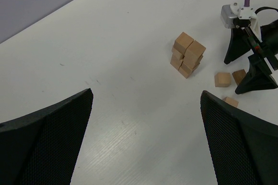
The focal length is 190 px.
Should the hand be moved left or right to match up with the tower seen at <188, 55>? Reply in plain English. Compared with the jaws, the tower seen at <188, 55> is off to the right.
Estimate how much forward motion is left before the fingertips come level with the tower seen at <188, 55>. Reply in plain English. In the pointing direction, the distance still to close between the jaws and the tower seen at <188, 55> is 20.0 centimeters.
